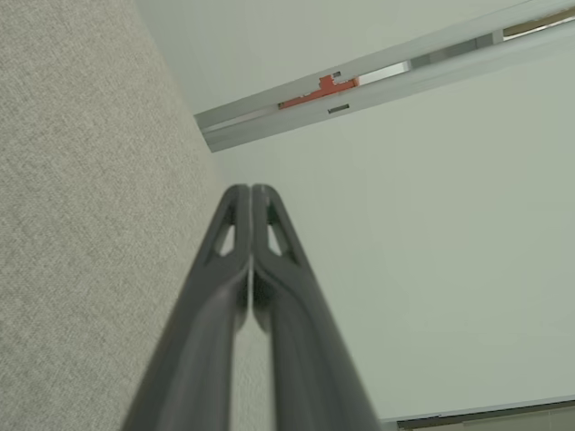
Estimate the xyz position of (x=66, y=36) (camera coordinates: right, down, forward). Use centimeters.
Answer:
(-12.8, -10.4, 23.7)

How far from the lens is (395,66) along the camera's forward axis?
696mm

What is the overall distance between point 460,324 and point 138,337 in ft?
2.960

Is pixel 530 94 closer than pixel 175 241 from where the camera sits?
No

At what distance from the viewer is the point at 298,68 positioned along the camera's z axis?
69.8 cm

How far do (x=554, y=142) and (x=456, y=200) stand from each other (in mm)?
177

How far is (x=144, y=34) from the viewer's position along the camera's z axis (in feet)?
1.137

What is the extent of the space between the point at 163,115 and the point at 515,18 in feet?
1.866

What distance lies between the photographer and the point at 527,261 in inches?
35.66

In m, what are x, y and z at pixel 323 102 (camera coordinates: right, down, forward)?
(0.060, -0.187, 0.730)

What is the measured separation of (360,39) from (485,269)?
523 mm

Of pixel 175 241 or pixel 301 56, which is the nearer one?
pixel 175 241

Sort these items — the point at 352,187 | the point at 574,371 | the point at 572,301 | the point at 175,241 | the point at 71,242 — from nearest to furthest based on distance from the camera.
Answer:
1. the point at 71,242
2. the point at 175,241
3. the point at 352,187
4. the point at 572,301
5. the point at 574,371

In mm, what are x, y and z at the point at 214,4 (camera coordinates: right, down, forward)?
(-109, -321, 640)

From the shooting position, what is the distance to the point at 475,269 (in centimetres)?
92.1

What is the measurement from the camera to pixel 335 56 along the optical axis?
687mm

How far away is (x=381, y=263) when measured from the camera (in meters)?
0.917

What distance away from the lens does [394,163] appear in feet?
2.582

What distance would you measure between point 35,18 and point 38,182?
3.72 inches

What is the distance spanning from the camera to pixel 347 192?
824 millimetres

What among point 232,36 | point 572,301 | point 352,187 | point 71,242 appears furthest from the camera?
point 572,301

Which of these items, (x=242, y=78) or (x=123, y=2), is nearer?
(x=123, y=2)

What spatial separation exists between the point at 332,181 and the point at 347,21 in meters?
0.278
